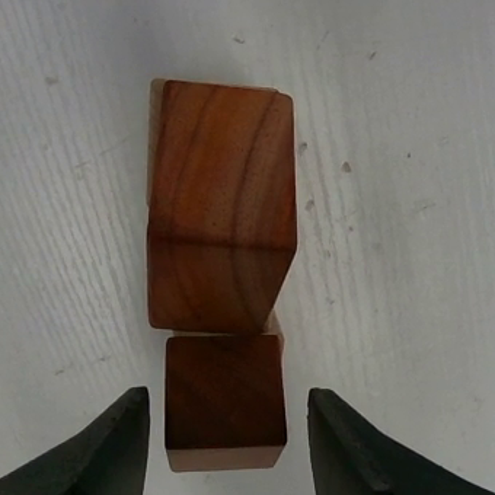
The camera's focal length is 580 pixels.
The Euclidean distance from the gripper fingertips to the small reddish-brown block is 9 millimeters.
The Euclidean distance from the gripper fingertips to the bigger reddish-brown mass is 50 millimeters.
